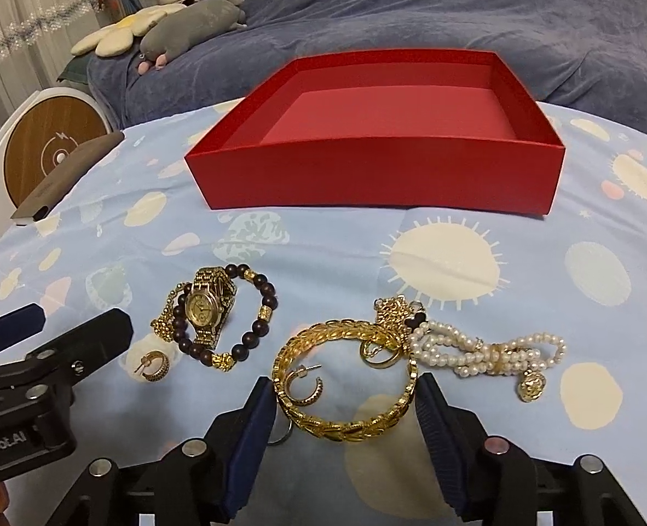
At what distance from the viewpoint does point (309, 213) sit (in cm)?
21.7

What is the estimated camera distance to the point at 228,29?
102.6 centimetres

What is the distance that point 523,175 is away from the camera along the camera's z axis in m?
0.160

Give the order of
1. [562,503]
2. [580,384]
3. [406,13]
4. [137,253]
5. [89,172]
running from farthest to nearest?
[406,13] > [89,172] > [137,253] > [580,384] > [562,503]

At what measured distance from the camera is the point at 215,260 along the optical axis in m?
0.203

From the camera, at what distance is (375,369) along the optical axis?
0.452 ft

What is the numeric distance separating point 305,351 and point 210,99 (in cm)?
94.7

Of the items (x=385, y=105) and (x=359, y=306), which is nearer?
(x=359, y=306)

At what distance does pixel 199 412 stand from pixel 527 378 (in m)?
0.147

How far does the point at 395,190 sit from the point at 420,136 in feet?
0.130

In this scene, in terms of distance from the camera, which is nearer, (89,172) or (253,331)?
(253,331)

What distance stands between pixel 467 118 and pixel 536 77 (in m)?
0.518

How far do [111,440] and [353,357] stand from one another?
0.136m

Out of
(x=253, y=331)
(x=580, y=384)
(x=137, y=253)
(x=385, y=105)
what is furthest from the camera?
(x=385, y=105)

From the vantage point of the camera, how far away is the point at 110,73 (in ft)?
3.000

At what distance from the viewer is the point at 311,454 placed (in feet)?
0.386

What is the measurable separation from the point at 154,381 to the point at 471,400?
0.154 metres

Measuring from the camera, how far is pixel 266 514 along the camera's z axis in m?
0.103

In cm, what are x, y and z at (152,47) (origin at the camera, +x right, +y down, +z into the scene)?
(-60.8, -77.4, 89.7)

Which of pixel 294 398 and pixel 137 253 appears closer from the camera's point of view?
pixel 294 398

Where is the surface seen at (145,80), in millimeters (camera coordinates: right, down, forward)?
(-621, -647, 927)

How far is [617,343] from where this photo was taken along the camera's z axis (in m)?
0.115

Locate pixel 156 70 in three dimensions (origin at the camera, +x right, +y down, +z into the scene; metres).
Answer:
(-0.577, -0.674, 0.920)
